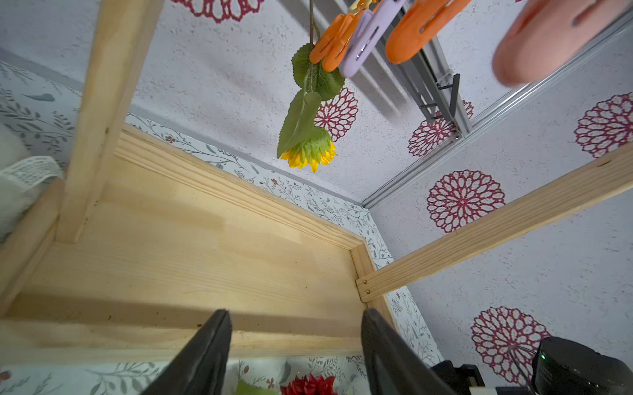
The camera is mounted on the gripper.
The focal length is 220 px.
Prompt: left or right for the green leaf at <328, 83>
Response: right

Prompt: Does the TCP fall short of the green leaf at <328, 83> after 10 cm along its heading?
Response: yes

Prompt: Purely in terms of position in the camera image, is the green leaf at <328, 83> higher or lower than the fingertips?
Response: higher

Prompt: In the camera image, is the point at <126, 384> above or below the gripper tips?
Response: below

